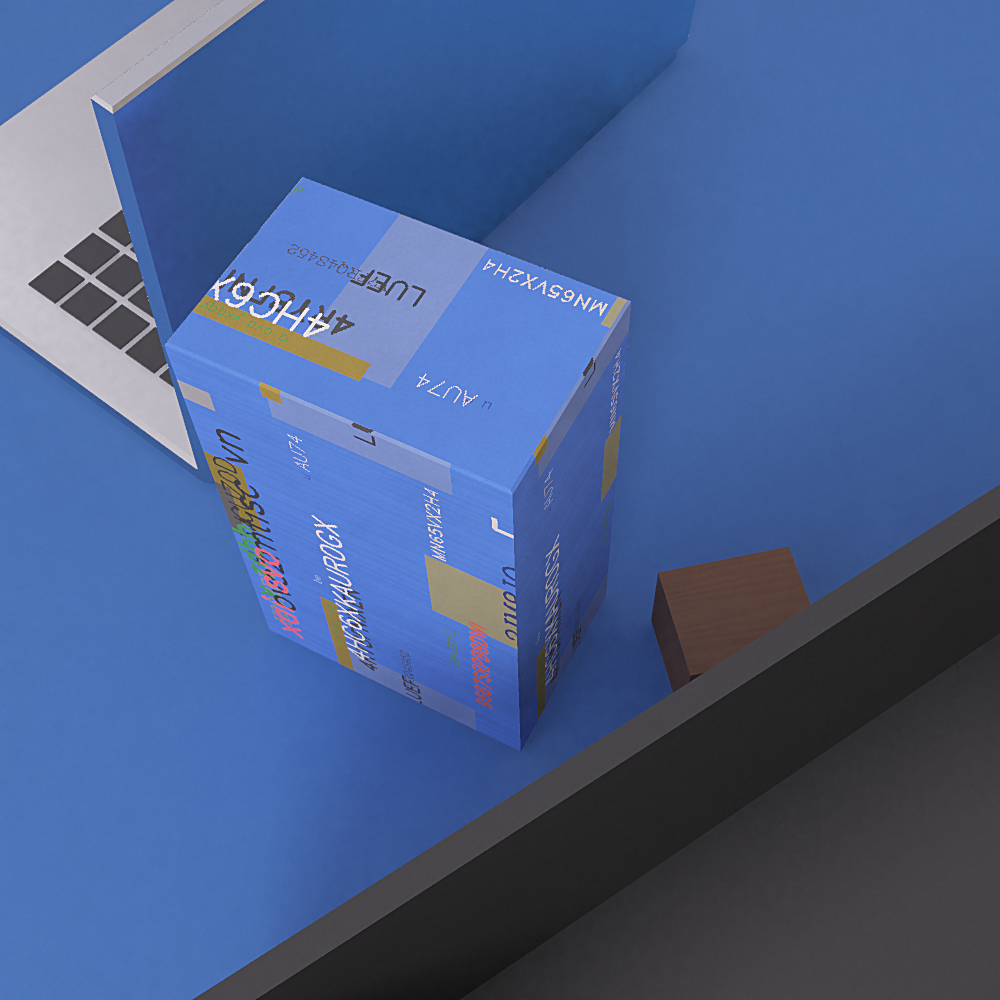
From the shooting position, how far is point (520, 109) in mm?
525

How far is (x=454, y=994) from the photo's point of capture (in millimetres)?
399

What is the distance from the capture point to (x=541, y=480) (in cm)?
33.6

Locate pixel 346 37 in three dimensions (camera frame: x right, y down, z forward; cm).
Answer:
(-4.5, -13.5, 40.1)

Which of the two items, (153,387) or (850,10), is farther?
(850,10)

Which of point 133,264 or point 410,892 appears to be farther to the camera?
point 133,264

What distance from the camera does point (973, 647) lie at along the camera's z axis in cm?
46.0

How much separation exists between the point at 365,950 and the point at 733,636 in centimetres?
17.0

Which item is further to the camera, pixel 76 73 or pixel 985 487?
pixel 76 73

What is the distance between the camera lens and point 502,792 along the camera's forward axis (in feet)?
1.460

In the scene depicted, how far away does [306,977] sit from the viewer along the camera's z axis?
30.6 centimetres

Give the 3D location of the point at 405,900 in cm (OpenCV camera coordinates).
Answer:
(-2.1, 9.0, 30.7)

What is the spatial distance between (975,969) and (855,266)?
280 millimetres

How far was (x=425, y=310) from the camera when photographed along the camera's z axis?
0.346 m

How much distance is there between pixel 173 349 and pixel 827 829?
25.0cm

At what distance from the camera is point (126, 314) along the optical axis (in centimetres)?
54.0

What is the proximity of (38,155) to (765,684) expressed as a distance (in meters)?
0.410
